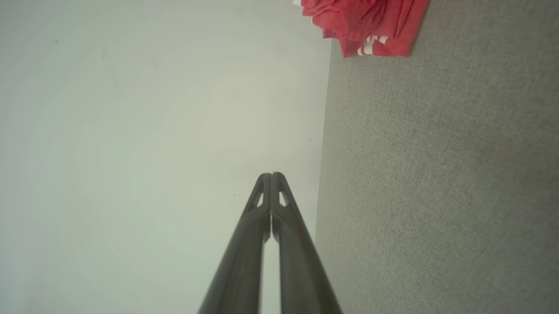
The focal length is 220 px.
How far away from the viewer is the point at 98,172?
1.870ft

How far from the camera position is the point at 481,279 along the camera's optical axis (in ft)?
0.437

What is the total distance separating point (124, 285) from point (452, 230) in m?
0.964

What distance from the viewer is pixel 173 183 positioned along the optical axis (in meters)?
0.671

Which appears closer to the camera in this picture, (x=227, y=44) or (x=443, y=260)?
(x=443, y=260)

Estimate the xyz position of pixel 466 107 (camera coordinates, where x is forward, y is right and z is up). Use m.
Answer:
(0.140, 0.125, 0.045)

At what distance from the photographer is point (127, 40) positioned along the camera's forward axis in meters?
0.470

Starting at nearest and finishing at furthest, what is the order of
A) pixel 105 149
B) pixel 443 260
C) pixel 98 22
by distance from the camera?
pixel 443 260, pixel 98 22, pixel 105 149

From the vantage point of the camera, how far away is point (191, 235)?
0.728m

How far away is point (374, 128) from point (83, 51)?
0.634 meters

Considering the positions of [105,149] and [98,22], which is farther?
[105,149]

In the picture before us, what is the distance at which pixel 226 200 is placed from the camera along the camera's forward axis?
71.3 centimetres

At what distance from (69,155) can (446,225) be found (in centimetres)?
77.9

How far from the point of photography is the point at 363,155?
0.916 feet

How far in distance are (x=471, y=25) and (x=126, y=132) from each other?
672 mm

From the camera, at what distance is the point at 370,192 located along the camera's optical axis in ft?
0.860

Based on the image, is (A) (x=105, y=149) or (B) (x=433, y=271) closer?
(B) (x=433, y=271)

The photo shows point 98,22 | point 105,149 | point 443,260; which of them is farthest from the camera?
point 105,149

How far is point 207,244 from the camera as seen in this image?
74.9cm

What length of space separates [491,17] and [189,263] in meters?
0.866

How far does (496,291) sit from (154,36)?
26.64 inches

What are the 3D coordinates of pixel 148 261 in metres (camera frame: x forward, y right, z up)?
(0.713, -0.447, -0.299)

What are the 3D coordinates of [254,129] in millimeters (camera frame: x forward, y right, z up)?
(626, -75, 129)
